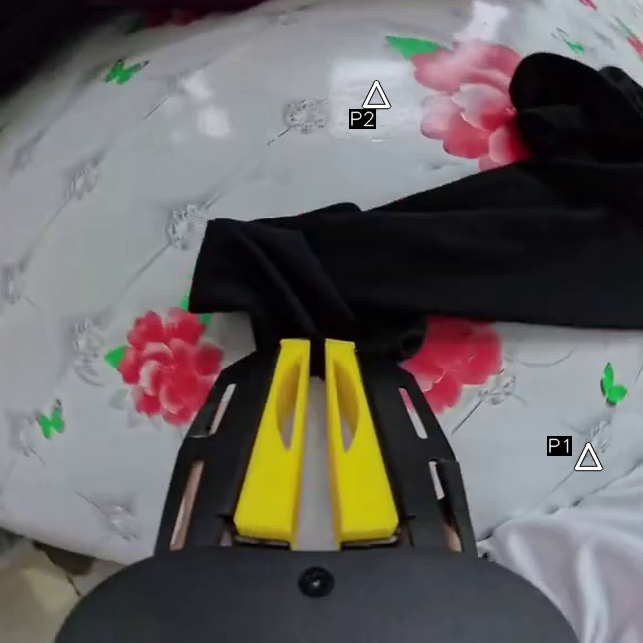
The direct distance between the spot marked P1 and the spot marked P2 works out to 34 cm.
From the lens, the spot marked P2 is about 20 cm away.
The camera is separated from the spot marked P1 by 18 cm.
